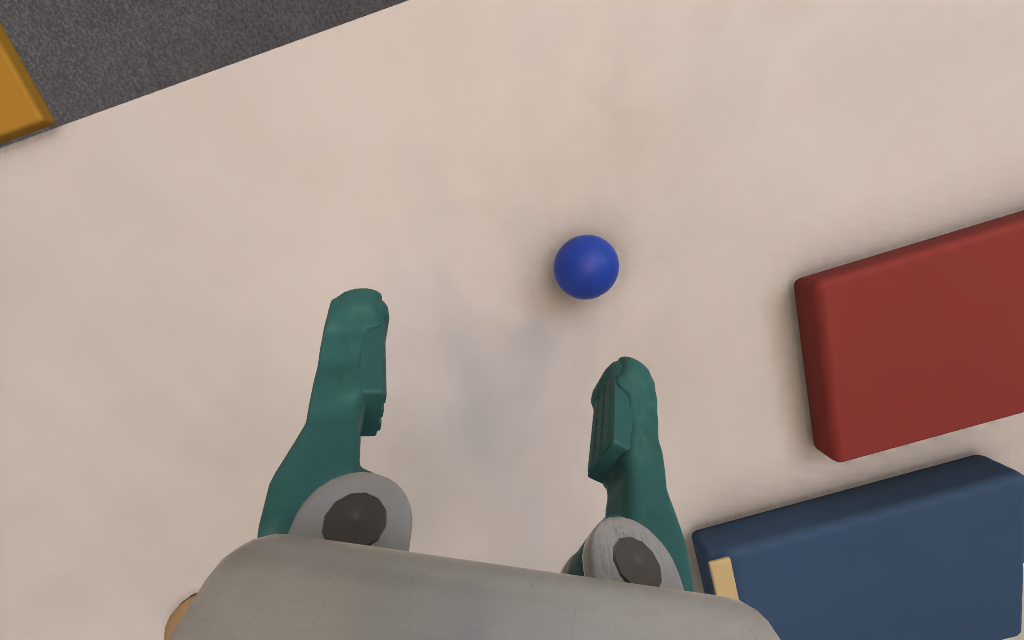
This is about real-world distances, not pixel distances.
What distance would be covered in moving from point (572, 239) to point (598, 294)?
3.5cm

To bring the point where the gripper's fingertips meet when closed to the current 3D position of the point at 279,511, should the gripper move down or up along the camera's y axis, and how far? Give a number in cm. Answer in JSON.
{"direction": "down", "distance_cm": 2.0}

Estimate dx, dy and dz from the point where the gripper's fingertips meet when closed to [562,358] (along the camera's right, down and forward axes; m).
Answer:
(0.039, 0.016, 0.120)

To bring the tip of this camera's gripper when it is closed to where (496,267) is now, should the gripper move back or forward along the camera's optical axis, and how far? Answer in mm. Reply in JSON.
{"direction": "forward", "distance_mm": 105}

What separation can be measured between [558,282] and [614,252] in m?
0.035

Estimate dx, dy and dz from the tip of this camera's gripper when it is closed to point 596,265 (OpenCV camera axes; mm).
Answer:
(50, -39, 70)

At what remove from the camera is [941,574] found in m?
0.256

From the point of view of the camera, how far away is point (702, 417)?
0.254 metres

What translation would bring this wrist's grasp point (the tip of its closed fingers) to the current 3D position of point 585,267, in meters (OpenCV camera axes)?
(0.044, -0.038, 0.070)

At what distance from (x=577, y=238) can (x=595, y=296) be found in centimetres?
3.4

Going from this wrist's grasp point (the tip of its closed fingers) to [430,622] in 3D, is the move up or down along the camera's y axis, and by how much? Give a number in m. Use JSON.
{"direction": "down", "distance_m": 0.021}

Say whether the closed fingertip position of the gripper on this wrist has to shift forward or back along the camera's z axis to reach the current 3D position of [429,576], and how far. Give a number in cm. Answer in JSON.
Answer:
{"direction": "back", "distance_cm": 8.2}

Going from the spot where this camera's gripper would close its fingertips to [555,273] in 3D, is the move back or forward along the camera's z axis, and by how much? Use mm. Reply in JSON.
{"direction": "forward", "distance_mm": 85}

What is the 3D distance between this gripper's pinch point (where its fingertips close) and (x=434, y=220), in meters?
0.128

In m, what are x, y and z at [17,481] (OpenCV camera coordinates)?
(-0.352, 0.115, 0.255)

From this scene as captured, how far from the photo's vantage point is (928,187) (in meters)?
0.221

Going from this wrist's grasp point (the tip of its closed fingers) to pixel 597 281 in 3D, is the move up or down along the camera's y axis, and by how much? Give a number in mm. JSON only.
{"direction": "up", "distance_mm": 31}

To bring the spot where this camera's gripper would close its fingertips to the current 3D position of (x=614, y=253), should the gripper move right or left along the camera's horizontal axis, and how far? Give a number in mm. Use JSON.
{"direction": "right", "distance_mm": 62}

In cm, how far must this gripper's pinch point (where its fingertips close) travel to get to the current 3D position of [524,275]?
11.4

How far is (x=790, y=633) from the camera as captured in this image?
10.47 inches
